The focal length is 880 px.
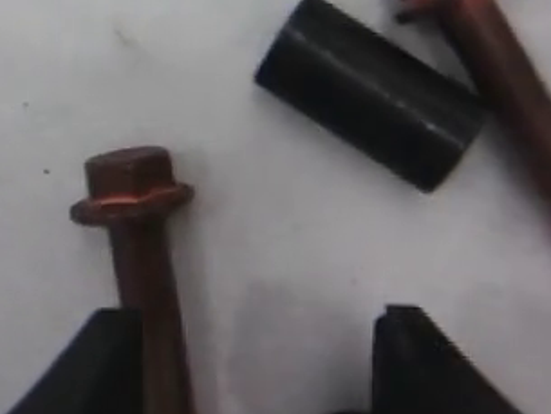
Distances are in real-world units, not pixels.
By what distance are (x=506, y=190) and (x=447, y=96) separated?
23 mm

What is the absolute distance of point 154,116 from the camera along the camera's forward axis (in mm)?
151

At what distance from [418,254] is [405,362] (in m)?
0.058

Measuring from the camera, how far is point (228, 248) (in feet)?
0.506

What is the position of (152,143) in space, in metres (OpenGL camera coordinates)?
(-0.021, 0.011, -0.151)

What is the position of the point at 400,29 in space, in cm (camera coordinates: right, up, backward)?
(2.1, 3.0, -14.6)

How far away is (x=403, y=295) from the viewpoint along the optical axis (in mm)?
154

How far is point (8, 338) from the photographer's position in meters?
0.159

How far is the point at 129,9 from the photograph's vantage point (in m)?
0.147

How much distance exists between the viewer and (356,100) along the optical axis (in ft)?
0.446

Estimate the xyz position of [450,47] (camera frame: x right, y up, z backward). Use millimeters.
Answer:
(29, 27, -147)

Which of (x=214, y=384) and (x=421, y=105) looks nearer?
(x=421, y=105)

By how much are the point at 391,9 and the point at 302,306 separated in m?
0.053

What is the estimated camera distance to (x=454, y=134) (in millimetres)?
137

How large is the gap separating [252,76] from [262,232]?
0.027 meters

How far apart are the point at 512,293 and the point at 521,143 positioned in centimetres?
2.6

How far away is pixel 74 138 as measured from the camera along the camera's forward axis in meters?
0.152

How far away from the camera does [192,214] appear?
15.3 centimetres

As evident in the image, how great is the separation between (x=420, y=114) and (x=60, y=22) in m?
0.063
